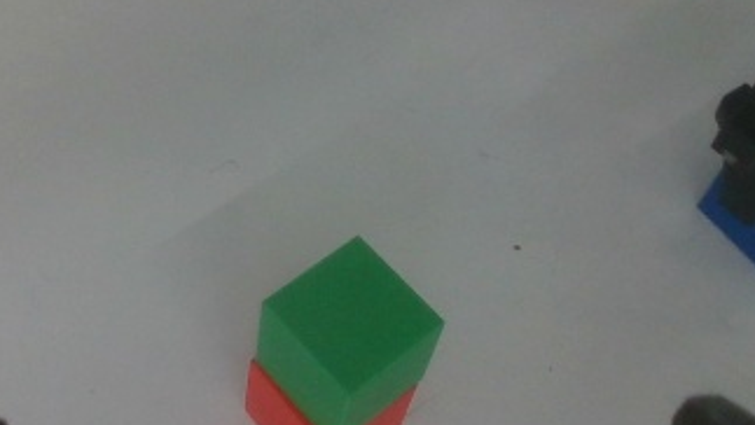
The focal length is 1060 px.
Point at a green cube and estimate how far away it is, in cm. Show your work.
Pixel: (351, 328)
Opposite edges: (284, 389), (408, 286)
Size in pixels = √((408 − 284)² + (389 − 286)²) = 161 px
Real size ≈ 6.5 cm
Distance from the camera = focal length × real size / size in pixels = 1060 × 6.5 / 161 = 42.8 cm
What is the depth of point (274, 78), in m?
0.627
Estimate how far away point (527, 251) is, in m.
0.559
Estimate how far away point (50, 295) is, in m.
0.531
